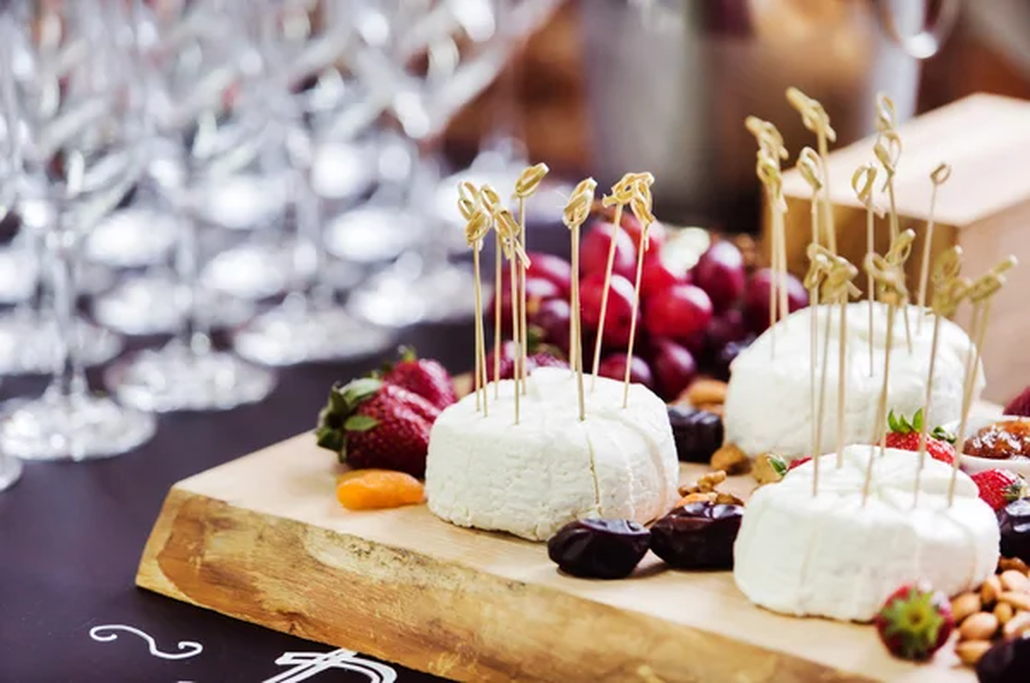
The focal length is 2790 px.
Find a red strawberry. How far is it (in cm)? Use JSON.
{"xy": [376, 426], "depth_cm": 121.1}
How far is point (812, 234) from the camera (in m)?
1.395
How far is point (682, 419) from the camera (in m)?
1.240
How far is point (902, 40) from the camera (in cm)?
154.7
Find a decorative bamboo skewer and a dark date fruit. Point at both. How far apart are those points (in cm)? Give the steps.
Decorative bamboo skewer: pixel (893, 299), depth: about 105.7 cm
Dark date fruit: pixel (599, 548), depth: about 106.5 cm
Gap in the image plane: about 14.6 cm
Depth gap = 106.5 - 105.7 = 0.8 cm
Straight-line distance = sqrt(gap in the image plane^2 + depth gap^2) = sqrt(14.6^2 + 0.8^2) = 14.6 cm
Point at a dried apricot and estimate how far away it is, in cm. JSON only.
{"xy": [378, 489], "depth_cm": 115.5}
